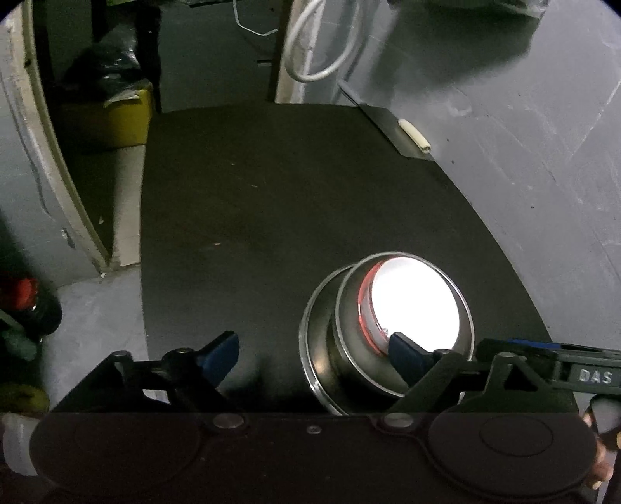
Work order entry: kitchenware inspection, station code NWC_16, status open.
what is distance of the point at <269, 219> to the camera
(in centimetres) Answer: 31.7
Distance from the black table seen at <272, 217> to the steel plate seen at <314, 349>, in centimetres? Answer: 16.3
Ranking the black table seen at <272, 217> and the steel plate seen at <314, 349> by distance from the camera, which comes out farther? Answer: black table
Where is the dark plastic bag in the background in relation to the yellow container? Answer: The dark plastic bag is on top of the yellow container.
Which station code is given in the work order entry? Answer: Station code NWC_16.
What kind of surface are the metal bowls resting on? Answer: They are resting on a dark, flat tabletop.
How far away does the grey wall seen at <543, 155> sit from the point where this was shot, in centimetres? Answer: 28.1
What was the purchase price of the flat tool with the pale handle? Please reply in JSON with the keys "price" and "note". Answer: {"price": null, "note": "The price cannot be determined from the photo."}
